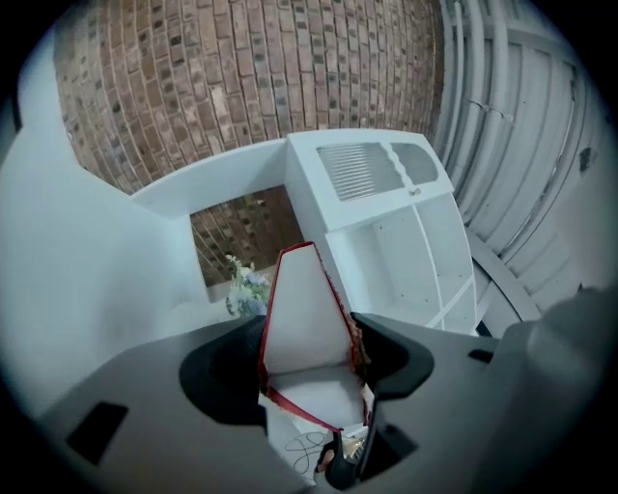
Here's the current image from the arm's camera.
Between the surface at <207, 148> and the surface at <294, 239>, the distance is 0.76m.
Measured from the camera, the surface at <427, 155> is 0.50m away.
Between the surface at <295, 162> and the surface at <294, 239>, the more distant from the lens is the surface at <294, 239>.
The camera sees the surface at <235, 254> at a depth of 0.93m.
